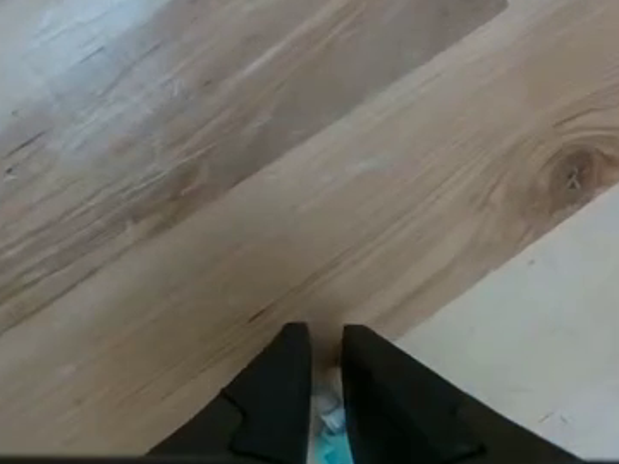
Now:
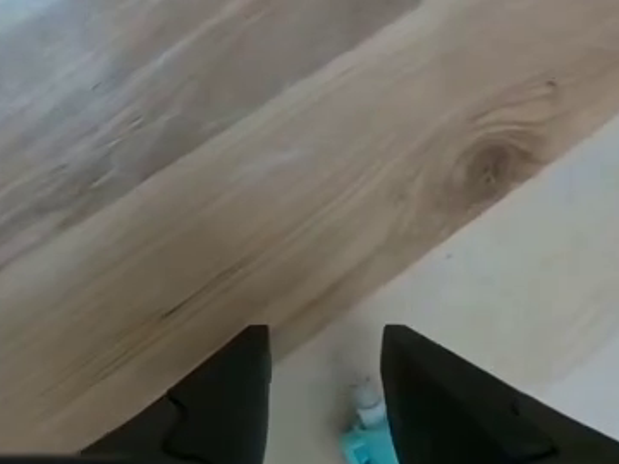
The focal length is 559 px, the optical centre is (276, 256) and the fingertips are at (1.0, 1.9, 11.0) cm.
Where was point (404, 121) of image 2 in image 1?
[488, 127]
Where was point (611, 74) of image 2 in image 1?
out of view
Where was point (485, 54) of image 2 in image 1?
[572, 57]
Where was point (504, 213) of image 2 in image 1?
[590, 218]
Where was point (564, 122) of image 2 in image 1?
out of view
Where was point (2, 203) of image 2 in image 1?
[99, 208]
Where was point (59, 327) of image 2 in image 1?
[151, 328]
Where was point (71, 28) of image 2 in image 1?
[168, 37]
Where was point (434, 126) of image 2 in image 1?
[517, 132]
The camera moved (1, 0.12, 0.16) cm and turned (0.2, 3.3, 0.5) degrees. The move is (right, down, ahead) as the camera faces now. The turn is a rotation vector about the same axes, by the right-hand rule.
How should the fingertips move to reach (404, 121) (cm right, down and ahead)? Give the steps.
Same point in image 1: (488, 127)
Lens distortion: small
Without the rotation = (488, 127) rotated by (-0.2, -3.3, -0.5) degrees = (451, 130)
Parallax in x = 451 - 404 = 47 px
Pixels from centre = 451 - 276 = 175 px
Depth = (focal length * move right - pixels from centre * move ahead) / parallax = (559 * 1 - 175 * 0.16) / 47 = (559 - 28) / 47 = 531 / 47 = 11.3 cm
Right of the camera = (x - centre x) * depth / focal length = (404 - 276) * 11.3 / 559 = 2.6 cm
Down from the camera = (y - centre y) * depth / focal length = (121 - 256) * 11.3 / 559 = -2.7 cm
Offset = (right, down, depth) - fingertips = (2.6, -2.7, 11.3) - (1.0, 1.9, 11.0) = (1.6, -4.6, 0.3) cm
Between the fingers? no
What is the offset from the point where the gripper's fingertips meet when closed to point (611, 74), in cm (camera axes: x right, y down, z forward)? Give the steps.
Same point in image 1: out of view, so can't triangulate
Depth by eye ~ 12.1 cm
Right of the camera = (x - centre x) * depth / focal length = (611 - 276) * 12.1 / 559 = 7.3 cm
Down from the camera = (y - centre y) * depth / focal length = (74 - 256) * 12.1 / 559 = -3.9 cm
Offset = (right, down, depth) - fingertips = (7.3, -3.9, 12.1) - (1.0, 1.9, 11.0) = (6.3, -5.8, 1.1) cm
Between the fingers? no
